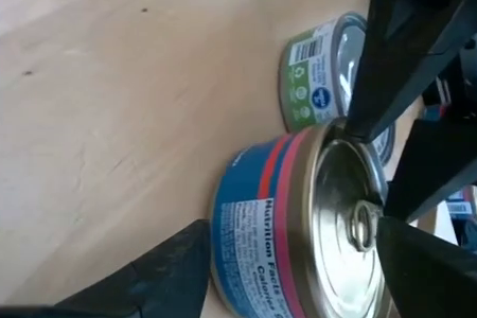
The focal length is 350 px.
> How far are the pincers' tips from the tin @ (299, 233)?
Distance is 0.2 in.
